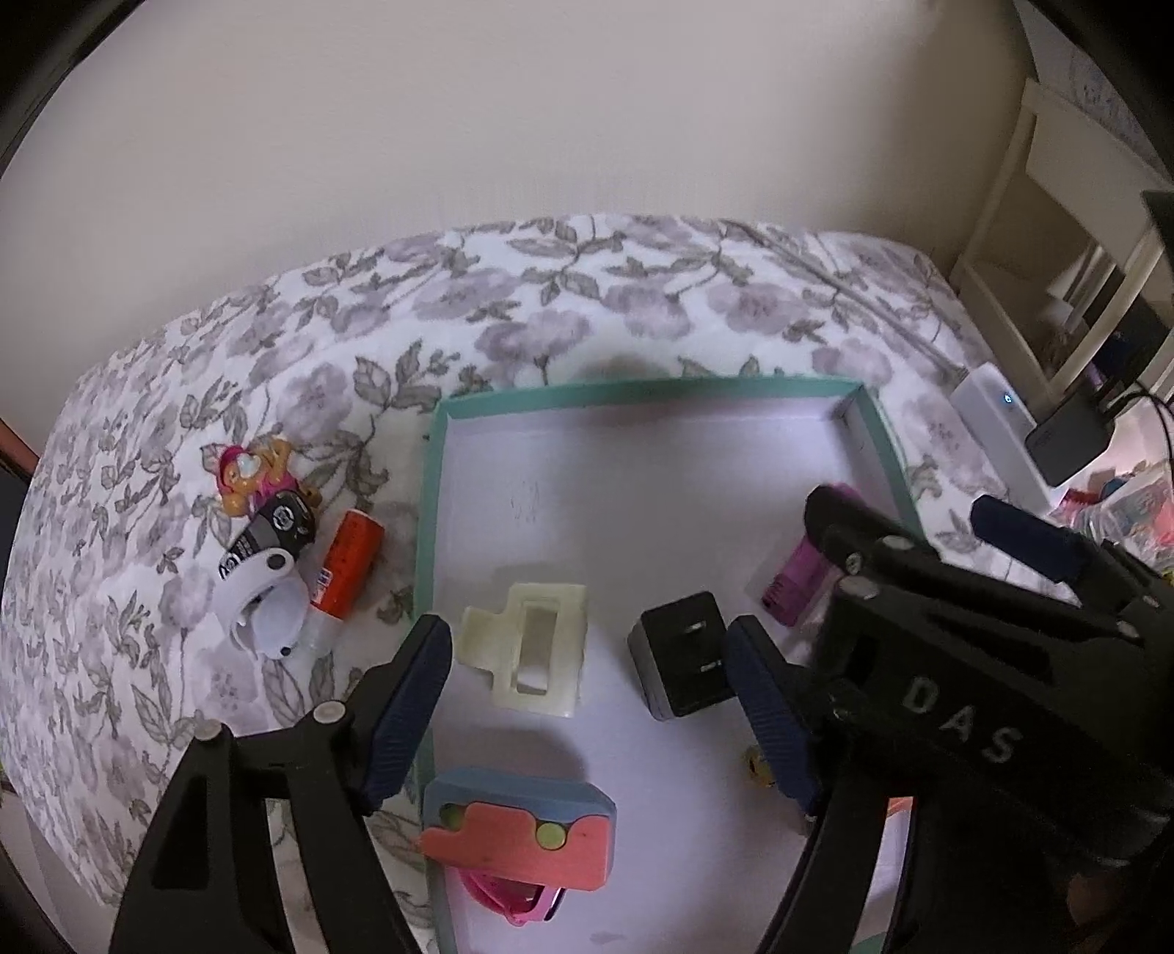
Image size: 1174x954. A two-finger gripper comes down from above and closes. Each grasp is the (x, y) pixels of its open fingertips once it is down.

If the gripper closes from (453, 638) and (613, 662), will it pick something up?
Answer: Yes

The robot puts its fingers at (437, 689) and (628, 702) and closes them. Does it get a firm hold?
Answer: Yes

